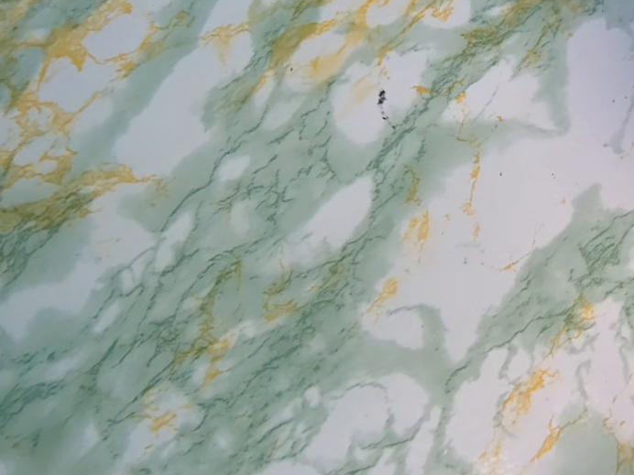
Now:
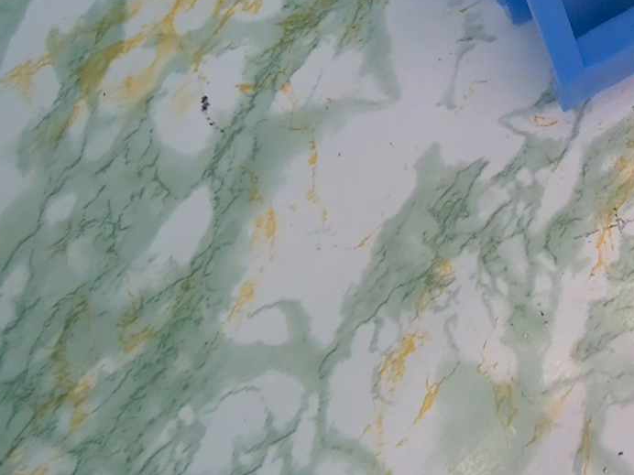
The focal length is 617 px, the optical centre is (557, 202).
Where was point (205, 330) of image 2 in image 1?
[344, 317]
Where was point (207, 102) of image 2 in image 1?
[384, 97]
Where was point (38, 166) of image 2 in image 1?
[221, 124]
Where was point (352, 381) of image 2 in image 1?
[476, 403]
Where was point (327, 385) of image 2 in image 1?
[451, 401]
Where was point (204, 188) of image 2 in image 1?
[367, 178]
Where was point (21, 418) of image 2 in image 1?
[161, 360]
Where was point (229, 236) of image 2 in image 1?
[382, 230]
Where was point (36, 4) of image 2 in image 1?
out of view
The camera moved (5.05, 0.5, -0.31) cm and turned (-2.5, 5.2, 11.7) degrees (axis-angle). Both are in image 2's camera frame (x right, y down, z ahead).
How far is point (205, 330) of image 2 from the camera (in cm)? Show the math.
Same point in image 1: (344, 317)
Lens distortion: small, but non-square pixels can throw off triangulation
Estimated depth ≈ 29.9 cm
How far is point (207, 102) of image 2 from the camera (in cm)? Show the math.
Same point in image 1: (384, 97)
Lens distortion: small, but non-square pixels can throw off triangulation
Estimated depth ≈ 32.1 cm
